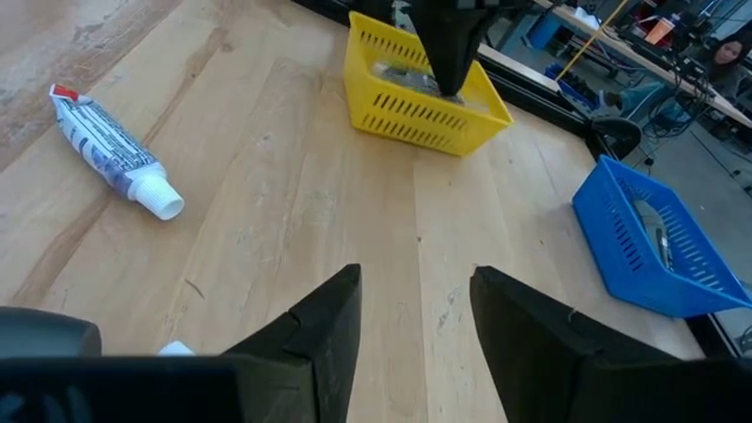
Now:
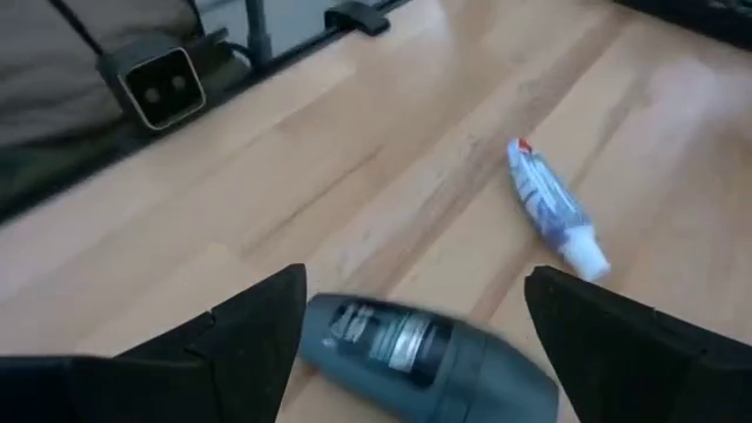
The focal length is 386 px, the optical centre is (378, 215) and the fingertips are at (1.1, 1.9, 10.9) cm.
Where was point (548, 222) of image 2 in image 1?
[107, 168]
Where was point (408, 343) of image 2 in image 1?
out of view
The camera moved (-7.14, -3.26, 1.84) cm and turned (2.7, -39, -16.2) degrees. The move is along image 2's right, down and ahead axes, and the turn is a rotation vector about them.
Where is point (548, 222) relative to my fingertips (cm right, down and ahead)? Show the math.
In image 1: (107, 168)
Lens distortion: small
Without the rotation = (107, 168) rotated by (-2.7, 39, 16.2) degrees = (419, 166)
Shift in x = 419 − 548 = -129 px
Pixels from centre = 419 − 378 = 41 px
Depth = (focal length × move right − pixels from centre × move ahead) / shift = (386 × (-7.14) − 41 × 1.84) / (-129) = (-2756.04 − 75.44) / (-129) = -2831.48 / (-129) = 21.9 cm
Right of the camera = (x − centre x) × depth / focal length = (548 − 378) × 21.9 / 386 = 9.6 cm
Down from the camera = (y − centre y) × depth / focal length = (222 − 215) × 21.9 / 386 = 0.4 cm
Offset = (right, down, depth) − fingertips = (9.6, 0.4, 21.9) − (1.1, 1.9, 10.9) = (8.5, -1.5, 11.0) cm
If I closed now, would that point be between the fingertips? no
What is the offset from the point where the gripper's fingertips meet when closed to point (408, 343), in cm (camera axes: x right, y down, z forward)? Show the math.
In image 1: out of view, so can't triangulate
Depth ≈ 14.8 cm
Right of the camera = (x − centre x) × depth / focal length = (408 − 378) × 14.8 / 386 = 1.2 cm
Down from the camera = (y − centre y) × depth / focal length = (343 − 215) × 14.8 / 386 = 4.9 cm
Offset = (right, down, depth) − fingertips = (1.2, 4.9, 14.8) − (1.1, 1.9, 10.9) = (0.1, 3.0, 3.9) cm
If I closed now, would that point be between the fingertips? no
